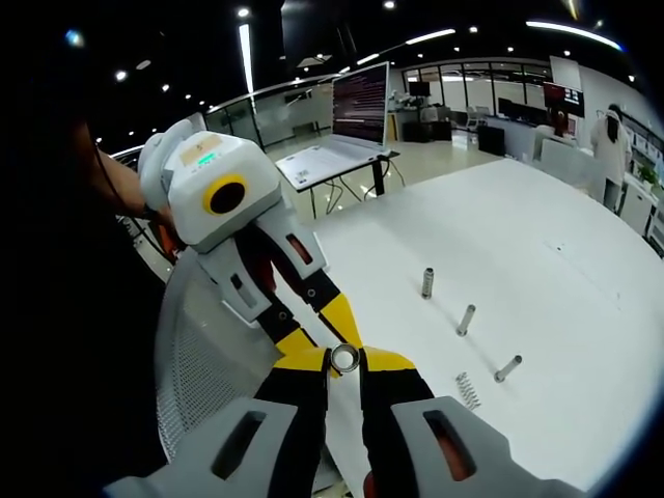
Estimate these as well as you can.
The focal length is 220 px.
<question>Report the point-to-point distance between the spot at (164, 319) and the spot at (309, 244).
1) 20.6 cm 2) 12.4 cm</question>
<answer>1</answer>
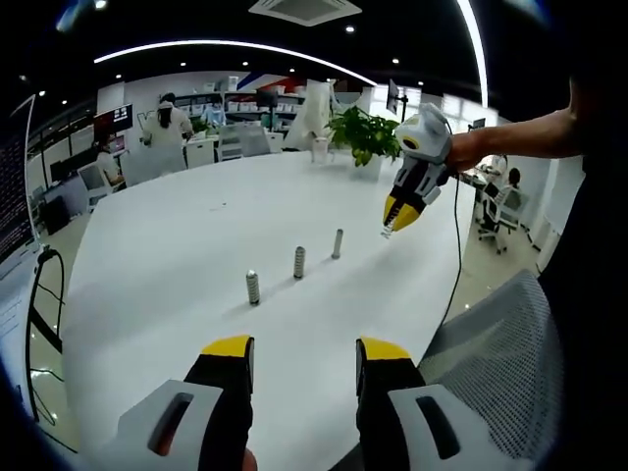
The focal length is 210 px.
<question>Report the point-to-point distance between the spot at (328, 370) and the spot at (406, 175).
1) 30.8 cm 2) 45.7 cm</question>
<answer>1</answer>
